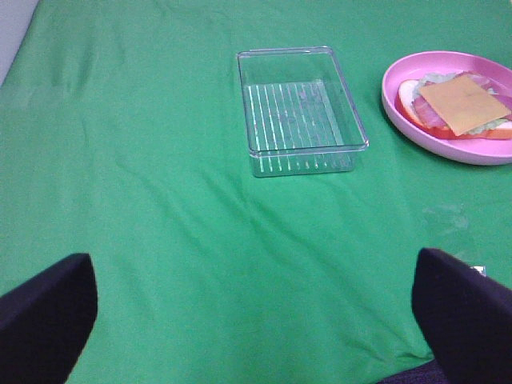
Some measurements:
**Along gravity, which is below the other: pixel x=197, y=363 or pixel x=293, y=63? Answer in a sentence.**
The one that's lower is pixel x=197, y=363.

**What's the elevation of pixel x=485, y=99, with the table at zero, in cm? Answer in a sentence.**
Pixel x=485, y=99 is 3.2 cm above the table.

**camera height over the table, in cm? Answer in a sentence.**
The lens's height over the table is 35.8 cm.

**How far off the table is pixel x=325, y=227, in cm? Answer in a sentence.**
Measured up from the table, pixel x=325, y=227 is at 0.0 cm.

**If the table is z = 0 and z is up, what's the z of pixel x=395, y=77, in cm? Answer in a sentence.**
Pixel x=395, y=77 is 2.0 cm above the table.

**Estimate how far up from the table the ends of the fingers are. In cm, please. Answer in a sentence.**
To bring its tips level with the table, the hand must descend 24.4 cm.

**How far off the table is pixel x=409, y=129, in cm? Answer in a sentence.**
Pixel x=409, y=129 is 2.6 cm above the table.

